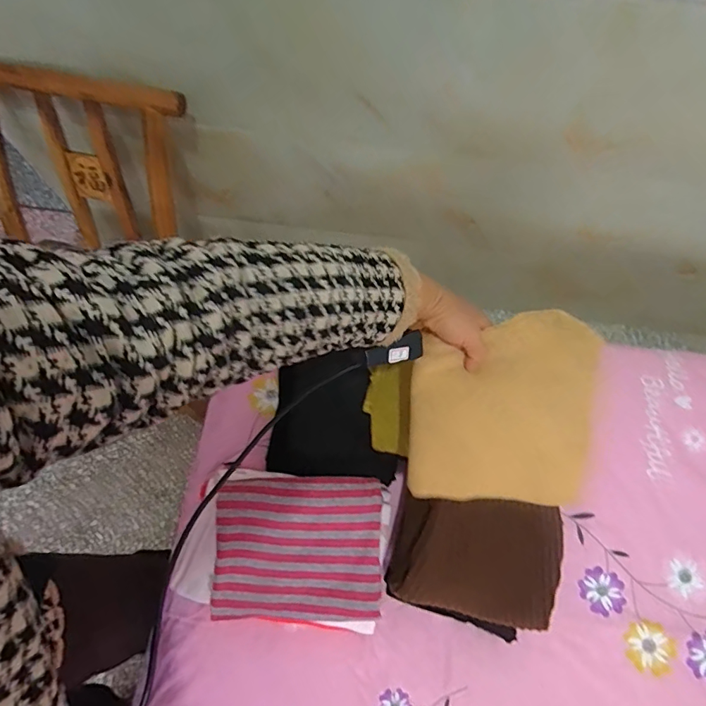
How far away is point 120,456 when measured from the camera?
3.990 feet

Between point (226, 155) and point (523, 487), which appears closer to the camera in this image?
point (523, 487)

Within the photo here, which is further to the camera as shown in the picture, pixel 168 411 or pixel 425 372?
pixel 425 372

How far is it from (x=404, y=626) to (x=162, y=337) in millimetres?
595

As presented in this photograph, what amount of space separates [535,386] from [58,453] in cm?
43.2

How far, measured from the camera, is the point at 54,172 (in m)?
1.014

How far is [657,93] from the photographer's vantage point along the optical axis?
69.9 cm

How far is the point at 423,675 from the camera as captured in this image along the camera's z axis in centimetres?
63.5

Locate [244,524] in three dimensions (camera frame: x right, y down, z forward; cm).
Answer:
(-13.6, 21.4, 57.8)

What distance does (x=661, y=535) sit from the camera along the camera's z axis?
689mm

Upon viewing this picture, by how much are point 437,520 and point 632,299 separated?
0.974 meters

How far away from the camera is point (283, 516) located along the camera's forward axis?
584 mm

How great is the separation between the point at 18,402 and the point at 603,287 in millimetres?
1283

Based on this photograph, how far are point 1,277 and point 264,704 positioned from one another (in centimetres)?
65.3

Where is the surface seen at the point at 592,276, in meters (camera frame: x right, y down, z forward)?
(0.593, -0.189, 1.144)

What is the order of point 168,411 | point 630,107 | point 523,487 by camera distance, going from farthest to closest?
point 630,107 → point 523,487 → point 168,411

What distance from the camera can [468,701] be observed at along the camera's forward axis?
0.629 m

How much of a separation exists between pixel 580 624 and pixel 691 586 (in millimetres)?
176

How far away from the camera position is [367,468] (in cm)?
66.6

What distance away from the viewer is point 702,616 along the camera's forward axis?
0.659 metres

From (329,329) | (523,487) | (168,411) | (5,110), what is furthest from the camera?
(5,110)

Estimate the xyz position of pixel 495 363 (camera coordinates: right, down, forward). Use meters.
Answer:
(0.157, 0.012, 0.509)

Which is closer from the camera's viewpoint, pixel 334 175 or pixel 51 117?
pixel 51 117
